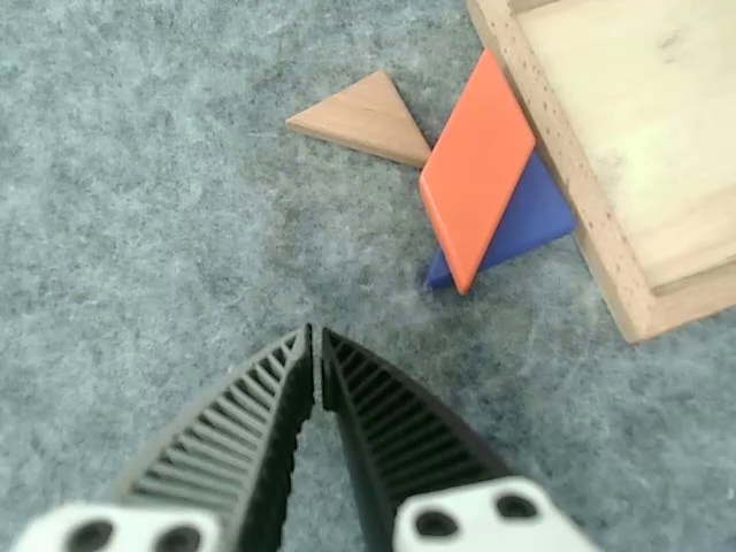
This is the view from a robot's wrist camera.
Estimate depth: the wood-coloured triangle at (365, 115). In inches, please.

5.6

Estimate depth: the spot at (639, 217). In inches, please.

5.6

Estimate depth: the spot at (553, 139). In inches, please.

5.5

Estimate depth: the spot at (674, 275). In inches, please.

5.6

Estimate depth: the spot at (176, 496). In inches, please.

3.1

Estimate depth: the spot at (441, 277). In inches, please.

5.2

